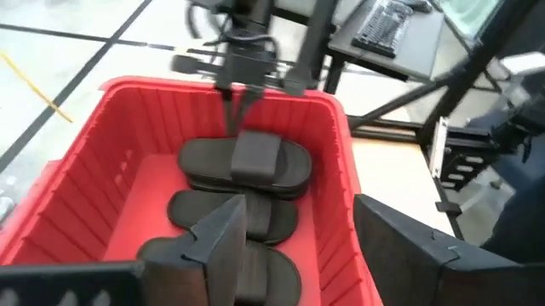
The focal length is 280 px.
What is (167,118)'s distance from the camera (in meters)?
0.565

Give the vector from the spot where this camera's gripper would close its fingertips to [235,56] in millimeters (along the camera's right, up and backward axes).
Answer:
(-60, 146, -242)

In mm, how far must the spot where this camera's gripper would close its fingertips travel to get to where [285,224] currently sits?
455

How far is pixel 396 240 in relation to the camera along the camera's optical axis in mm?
76

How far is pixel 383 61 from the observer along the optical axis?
93.3 cm

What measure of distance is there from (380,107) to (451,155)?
293 mm

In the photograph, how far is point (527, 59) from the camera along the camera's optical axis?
128.4 cm

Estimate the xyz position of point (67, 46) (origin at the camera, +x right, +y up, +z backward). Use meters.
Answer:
(-1.844, 0.978, -2.428)

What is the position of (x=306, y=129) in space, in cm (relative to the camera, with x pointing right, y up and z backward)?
(6.5, 5.4, -57.3)

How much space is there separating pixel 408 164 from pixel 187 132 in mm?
563

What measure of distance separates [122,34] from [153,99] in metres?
2.681

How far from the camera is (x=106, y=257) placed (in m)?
0.487

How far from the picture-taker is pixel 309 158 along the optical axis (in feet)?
1.719

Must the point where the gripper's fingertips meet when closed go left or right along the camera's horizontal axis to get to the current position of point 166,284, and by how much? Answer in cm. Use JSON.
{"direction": "left", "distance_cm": 2.7}

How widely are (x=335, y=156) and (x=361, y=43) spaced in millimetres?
660

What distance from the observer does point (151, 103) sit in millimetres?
535

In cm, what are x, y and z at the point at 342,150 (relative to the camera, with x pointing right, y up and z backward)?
(11.2, 1.0, -45.5)

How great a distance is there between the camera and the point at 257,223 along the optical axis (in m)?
0.516

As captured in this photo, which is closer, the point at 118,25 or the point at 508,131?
the point at 508,131

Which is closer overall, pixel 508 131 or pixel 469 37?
pixel 508 131

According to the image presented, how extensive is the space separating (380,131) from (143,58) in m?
2.387

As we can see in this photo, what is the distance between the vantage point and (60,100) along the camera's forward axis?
198.7 cm

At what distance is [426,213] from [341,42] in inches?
25.23

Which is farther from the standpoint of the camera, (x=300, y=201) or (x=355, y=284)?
(x=300, y=201)

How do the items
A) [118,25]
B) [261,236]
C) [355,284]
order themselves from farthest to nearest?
1. [118,25]
2. [261,236]
3. [355,284]

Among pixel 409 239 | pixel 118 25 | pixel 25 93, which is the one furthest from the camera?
pixel 118 25

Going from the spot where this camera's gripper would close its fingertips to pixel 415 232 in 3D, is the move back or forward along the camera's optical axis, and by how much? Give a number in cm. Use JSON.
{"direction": "back", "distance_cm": 3.6}
